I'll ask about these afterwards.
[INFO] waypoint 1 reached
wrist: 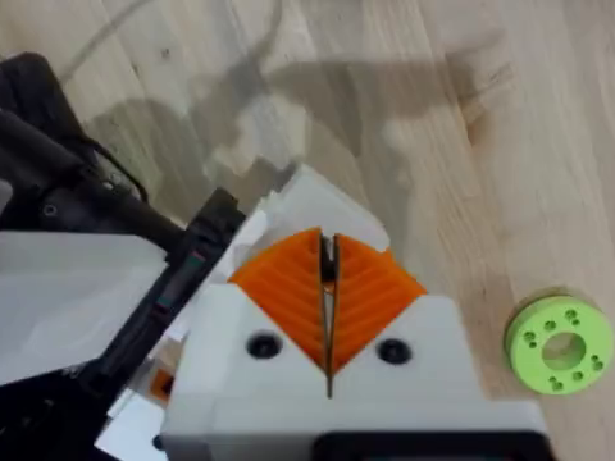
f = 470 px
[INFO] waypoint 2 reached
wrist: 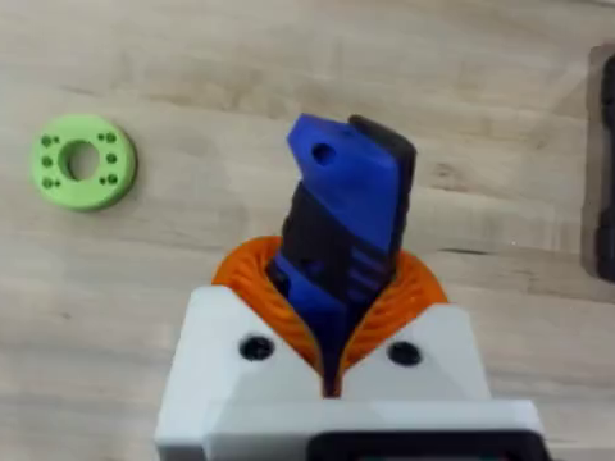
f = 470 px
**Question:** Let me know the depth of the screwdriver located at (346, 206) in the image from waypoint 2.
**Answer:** 165 mm

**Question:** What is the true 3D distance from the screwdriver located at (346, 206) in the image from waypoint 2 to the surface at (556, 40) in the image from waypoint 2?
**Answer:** 436 mm

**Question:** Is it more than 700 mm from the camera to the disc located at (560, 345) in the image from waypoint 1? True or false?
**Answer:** false

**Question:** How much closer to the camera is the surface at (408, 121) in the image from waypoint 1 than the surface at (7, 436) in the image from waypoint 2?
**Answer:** 75 mm

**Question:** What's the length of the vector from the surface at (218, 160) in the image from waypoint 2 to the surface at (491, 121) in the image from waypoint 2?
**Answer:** 278 mm

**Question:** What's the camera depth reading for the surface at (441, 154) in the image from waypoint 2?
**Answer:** 469 mm

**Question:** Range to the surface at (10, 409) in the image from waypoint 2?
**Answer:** 445 mm

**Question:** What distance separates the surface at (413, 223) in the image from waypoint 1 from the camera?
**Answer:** 391 mm

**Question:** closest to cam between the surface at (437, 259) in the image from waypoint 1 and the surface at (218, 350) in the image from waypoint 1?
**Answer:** the surface at (218, 350) in the image from waypoint 1

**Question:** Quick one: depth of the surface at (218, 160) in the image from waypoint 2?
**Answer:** 458 mm

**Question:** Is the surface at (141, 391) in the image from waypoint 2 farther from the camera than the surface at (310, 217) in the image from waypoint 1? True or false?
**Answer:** true

